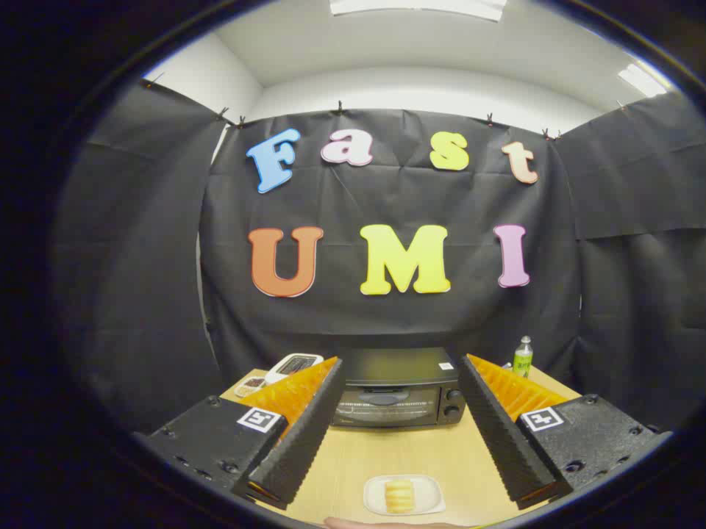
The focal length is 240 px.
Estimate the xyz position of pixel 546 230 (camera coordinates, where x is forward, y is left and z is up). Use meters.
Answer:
(0.831, -0.898, 0.197)

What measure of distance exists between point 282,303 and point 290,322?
0.090 m

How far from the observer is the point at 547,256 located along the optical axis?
0.826 m

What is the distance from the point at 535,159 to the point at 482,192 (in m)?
0.473

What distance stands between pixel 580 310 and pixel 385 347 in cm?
104.2

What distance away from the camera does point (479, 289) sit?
86.9cm

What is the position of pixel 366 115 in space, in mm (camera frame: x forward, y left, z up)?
(950, -16, 843)

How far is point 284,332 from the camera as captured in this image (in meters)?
0.911

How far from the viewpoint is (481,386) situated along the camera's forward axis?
9.1 centimetres

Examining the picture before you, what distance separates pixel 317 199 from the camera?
0.954 metres

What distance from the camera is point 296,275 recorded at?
0.935m

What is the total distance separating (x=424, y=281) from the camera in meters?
0.900

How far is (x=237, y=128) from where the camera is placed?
0.976 meters

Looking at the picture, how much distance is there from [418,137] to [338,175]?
0.429 meters

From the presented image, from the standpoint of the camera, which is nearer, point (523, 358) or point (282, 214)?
point (523, 358)

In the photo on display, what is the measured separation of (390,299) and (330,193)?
1.811 feet

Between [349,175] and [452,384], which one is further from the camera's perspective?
[349,175]

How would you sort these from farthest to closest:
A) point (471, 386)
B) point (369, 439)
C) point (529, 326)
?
point (529, 326)
point (369, 439)
point (471, 386)

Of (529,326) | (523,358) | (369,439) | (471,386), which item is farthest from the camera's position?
(529,326)

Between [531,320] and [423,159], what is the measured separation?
986 millimetres

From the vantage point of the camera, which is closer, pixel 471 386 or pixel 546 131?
pixel 471 386

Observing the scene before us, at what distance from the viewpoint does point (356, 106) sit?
3.147 ft

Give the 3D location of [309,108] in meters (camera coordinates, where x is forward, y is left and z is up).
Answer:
(0.986, 0.300, 0.950)
